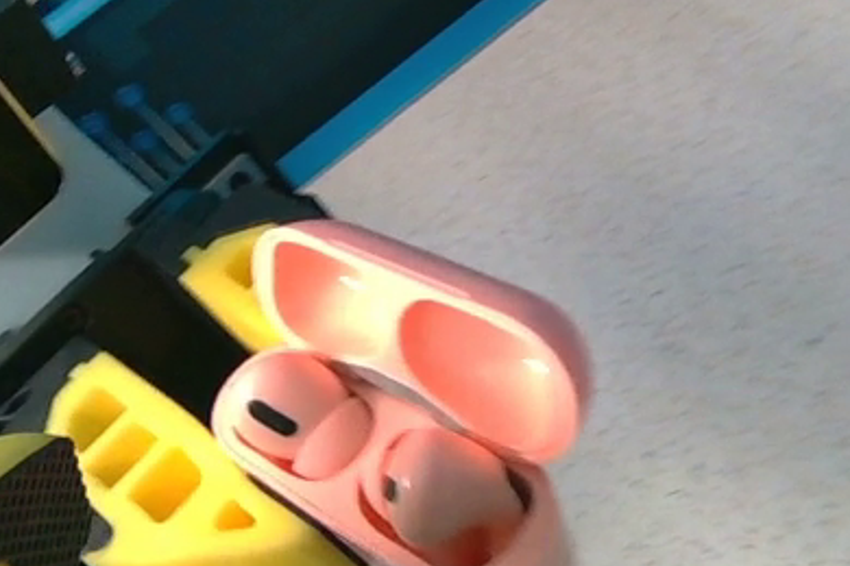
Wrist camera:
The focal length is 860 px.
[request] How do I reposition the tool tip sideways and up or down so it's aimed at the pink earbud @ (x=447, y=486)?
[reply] Move the gripper 0.6 cm to the left and 1.3 cm down.
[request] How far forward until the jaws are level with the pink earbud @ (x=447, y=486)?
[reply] The pink earbud @ (x=447, y=486) is 1.1 cm ahead.
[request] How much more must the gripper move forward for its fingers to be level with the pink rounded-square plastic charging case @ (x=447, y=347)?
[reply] Around 2.6 cm forward.
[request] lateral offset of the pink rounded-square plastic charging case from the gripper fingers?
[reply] Roughly 0.6 cm to the left for the pink rounded-square plastic charging case.
